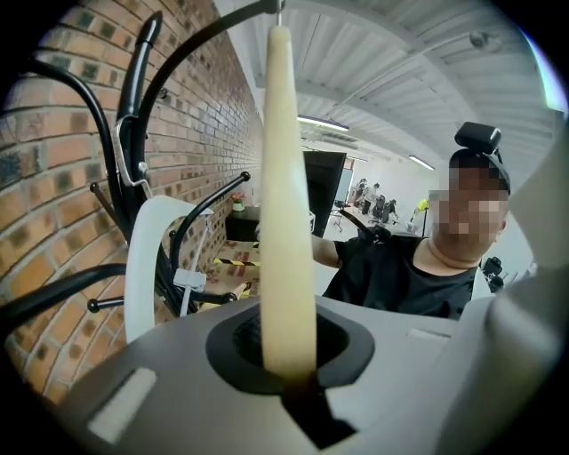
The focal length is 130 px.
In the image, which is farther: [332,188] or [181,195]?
[332,188]

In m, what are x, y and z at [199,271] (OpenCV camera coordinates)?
(-0.522, 0.274, 0.741)

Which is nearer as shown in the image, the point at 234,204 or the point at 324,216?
the point at 324,216

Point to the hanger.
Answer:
(289, 205)

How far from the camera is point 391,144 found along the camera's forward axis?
10.413 ft

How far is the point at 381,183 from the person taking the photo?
4.321 meters

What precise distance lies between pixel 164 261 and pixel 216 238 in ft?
3.054

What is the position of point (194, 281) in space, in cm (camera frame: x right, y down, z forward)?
(-13.0, 7.9, 16.9)

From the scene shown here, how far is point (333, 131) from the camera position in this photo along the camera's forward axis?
3135mm

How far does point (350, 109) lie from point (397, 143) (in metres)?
2.239

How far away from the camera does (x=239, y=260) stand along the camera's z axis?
3.309 ft

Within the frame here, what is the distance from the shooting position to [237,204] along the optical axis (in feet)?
4.243

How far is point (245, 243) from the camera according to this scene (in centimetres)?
123.3

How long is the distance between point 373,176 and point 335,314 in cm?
599.3

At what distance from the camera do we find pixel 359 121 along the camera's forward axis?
2.410m

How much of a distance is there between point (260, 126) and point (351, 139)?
3.265 meters

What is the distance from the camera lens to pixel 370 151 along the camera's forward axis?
4197 millimetres

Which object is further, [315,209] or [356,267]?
[315,209]
